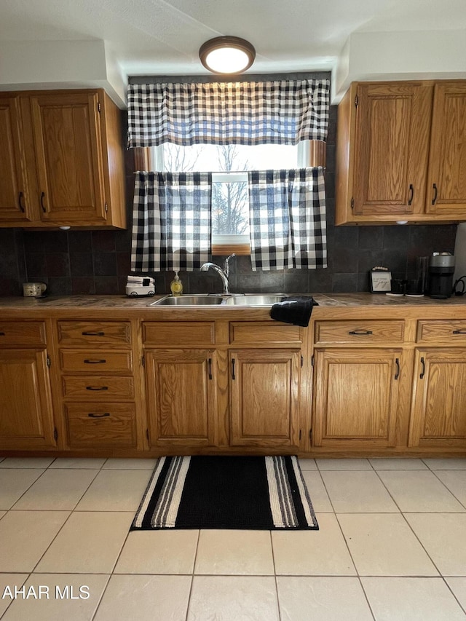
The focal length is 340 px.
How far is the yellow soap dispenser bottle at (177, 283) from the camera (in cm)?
235.9
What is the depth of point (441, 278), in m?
2.03
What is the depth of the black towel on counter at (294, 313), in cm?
182.5
